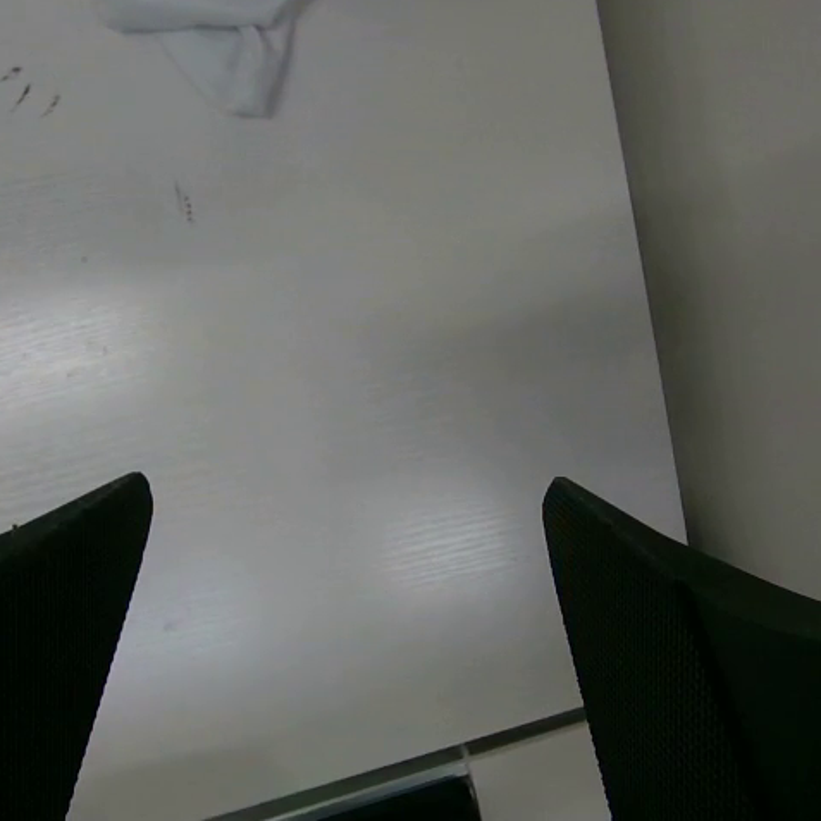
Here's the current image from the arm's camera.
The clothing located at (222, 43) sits 27 centimeters from the gripper's fingertips.
